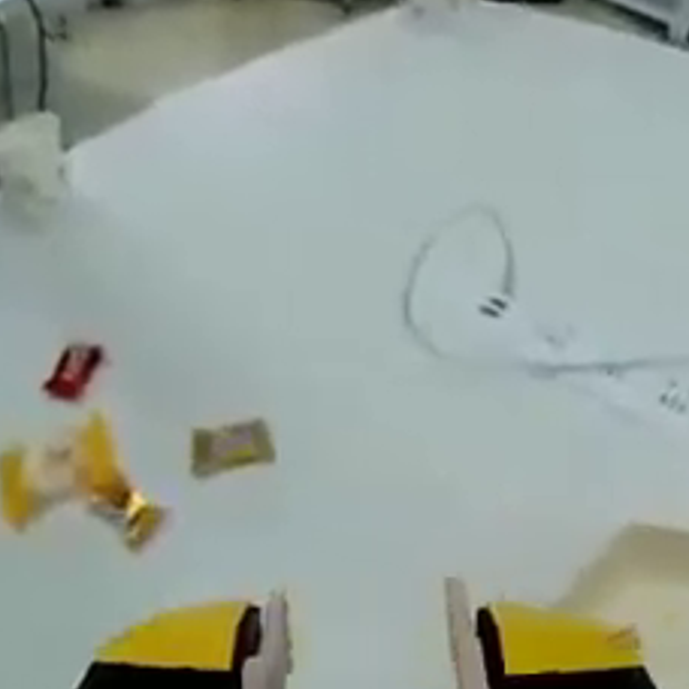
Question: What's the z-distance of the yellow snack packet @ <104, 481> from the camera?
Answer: I'd estimate 32 cm.

